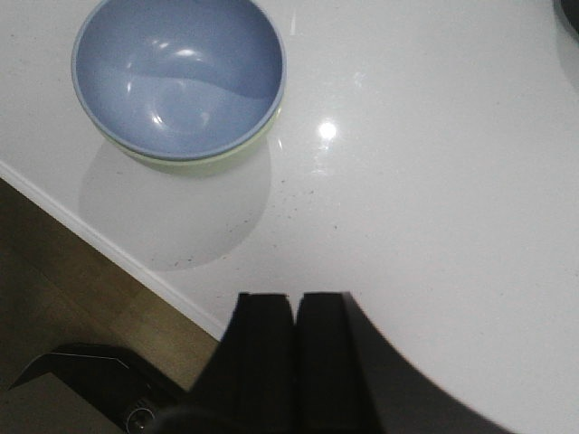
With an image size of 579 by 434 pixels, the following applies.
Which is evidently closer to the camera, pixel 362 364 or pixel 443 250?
pixel 362 364

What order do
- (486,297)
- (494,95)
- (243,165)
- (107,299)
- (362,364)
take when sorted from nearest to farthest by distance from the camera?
(362,364)
(486,297)
(243,165)
(494,95)
(107,299)

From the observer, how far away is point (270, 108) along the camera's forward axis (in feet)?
0.946

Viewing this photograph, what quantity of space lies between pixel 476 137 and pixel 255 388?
337 mm

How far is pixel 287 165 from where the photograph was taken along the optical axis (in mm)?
346

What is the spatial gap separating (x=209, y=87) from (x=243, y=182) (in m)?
0.079

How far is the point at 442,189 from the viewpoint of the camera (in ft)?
1.125

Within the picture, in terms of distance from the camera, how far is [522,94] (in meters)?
0.381

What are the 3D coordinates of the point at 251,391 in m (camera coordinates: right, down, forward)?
(-0.006, 0.032, 0.078)

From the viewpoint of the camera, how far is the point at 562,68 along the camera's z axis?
15.52 inches

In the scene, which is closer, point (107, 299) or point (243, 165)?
point (243, 165)

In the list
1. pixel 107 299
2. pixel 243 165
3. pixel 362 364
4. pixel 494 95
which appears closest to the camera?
pixel 362 364

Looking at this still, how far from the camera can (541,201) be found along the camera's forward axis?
342mm

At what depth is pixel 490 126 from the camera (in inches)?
14.46

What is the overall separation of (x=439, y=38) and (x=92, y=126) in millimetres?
306

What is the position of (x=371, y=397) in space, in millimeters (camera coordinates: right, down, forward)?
(14, 32, 75)

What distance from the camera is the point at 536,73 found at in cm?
39.1

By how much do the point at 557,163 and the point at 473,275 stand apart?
0.404 ft

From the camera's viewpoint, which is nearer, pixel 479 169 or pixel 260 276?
pixel 260 276

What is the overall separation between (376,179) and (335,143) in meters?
0.044

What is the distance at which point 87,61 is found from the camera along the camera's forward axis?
0.953 ft

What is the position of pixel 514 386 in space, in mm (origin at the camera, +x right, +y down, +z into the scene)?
(147, 116, 289)

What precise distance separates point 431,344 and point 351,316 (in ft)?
0.735
